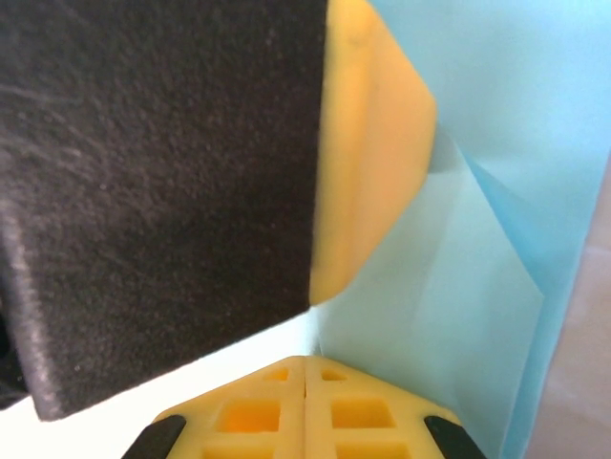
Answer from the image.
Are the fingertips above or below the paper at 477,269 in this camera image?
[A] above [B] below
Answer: B
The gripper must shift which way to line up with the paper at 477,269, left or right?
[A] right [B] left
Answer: A
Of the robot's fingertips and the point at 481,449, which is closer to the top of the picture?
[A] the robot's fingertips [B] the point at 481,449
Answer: A
